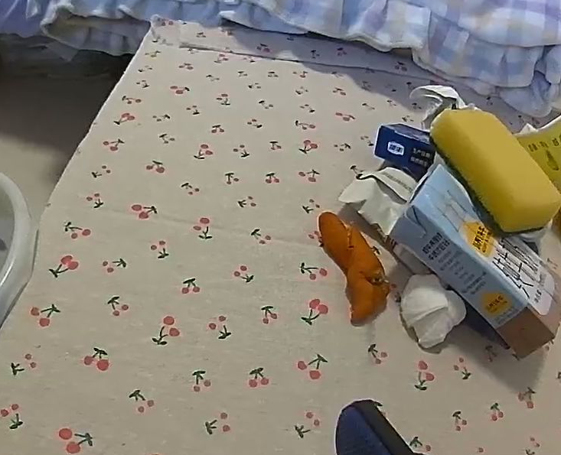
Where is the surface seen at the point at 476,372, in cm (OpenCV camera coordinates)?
(13.2, 8.7, 27.7)

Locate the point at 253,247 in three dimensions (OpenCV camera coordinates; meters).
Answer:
(-0.018, 0.013, 0.308)

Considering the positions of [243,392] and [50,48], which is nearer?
[243,392]

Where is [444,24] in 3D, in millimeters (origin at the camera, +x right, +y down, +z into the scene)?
(188, -214, 451)

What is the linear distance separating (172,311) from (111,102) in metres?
0.231

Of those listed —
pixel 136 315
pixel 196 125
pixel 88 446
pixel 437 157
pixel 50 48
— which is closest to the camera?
pixel 88 446

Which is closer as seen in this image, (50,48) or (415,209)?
(415,209)

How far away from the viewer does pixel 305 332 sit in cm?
27.2

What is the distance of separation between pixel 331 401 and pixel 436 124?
0.630 ft

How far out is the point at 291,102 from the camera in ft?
1.442

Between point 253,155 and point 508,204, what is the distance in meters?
0.199

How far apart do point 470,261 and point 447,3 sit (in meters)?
0.323

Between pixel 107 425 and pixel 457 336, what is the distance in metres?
0.224

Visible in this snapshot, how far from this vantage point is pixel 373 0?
45.3 cm

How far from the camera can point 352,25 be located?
46.9 centimetres

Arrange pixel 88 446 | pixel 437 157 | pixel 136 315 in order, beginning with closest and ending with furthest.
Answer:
pixel 88 446
pixel 136 315
pixel 437 157

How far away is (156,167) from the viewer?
1.126ft

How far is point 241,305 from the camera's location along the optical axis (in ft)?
0.902

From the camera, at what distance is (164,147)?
361 mm

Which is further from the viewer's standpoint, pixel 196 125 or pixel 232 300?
pixel 196 125

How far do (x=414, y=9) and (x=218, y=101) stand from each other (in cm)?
23.5

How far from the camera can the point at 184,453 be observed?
0.208 meters

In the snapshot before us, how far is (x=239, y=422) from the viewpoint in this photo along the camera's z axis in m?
0.226
